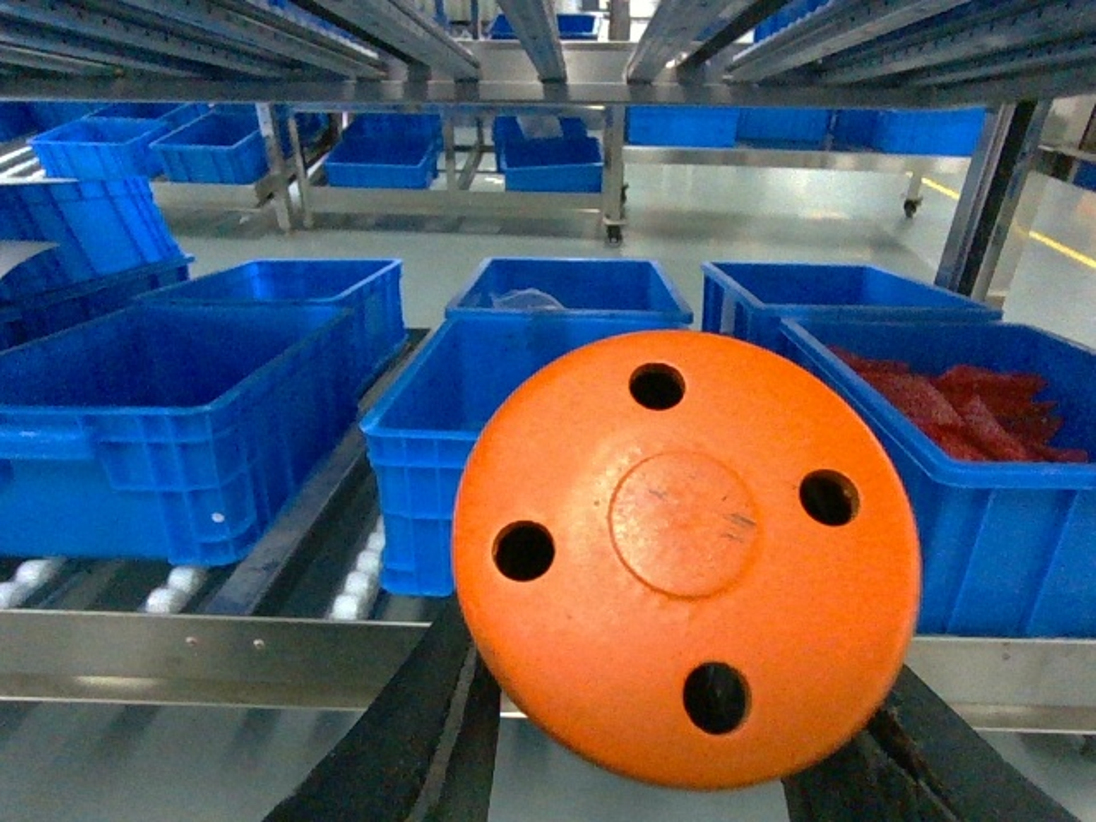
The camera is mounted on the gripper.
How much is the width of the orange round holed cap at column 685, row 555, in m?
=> Roughly 0.045 m
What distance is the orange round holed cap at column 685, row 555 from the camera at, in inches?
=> Roughly 2.6 in
